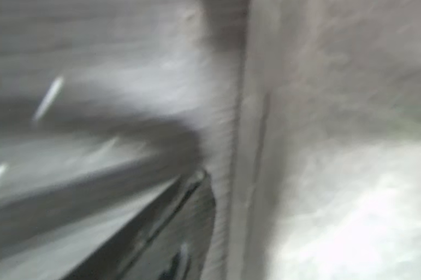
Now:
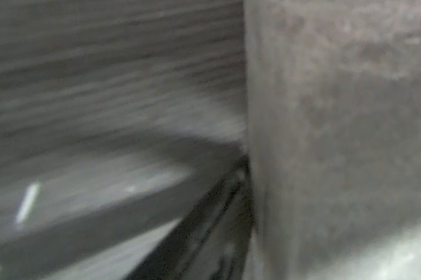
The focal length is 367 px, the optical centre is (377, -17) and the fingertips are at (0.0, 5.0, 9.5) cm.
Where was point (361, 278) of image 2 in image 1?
[346, 199]
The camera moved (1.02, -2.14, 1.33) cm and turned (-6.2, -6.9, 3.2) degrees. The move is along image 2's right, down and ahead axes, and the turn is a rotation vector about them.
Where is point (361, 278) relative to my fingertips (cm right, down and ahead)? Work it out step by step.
Match in image 1: (346, 199)
Lens distortion: small
Corrected for the turn = (346, 199) rotated by (6.2, 6.9, -3.2) degrees = (401, 148)
Shift in y = 148 - 278 = -130 px
Pixels from centre = 148 - (-17) = 165 px
Depth = (focal length * move down - pixels from centre * move ahead) / shift = (367 * (-2.14) - 165 * 1.33) / (-130) = (-785.38 - 219.45) / (-130) = -1004.83 / (-130) = 7.7 cm
Right of the camera ≈ -0.3 cm
Down from the camera ≈ 5.8 cm
From the fingertips = (right, down, depth) - fingertips = (-0.3, 5.8, 7.7) - (0.0, 5.0, 9.5) = (-0.3, 0.8, -1.8) cm
If I closed now, would that point be between the fingertips? yes
